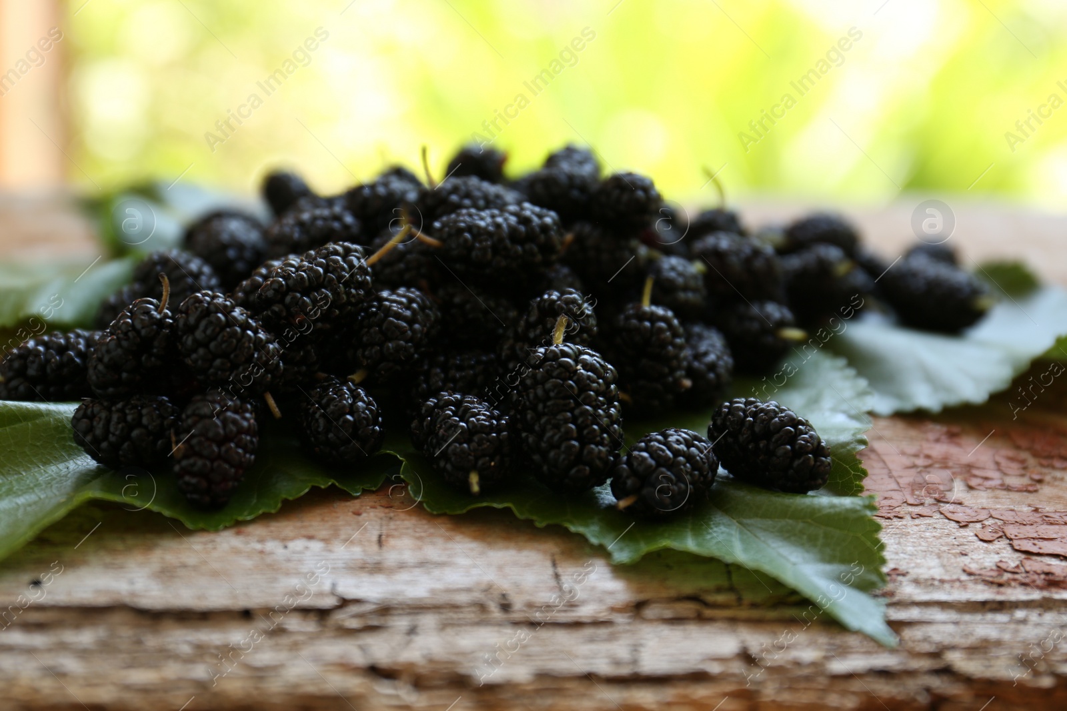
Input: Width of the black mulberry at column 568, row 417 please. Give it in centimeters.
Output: approx. 1.7 cm
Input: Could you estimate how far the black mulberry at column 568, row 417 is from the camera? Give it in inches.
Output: approx. 6.6 in
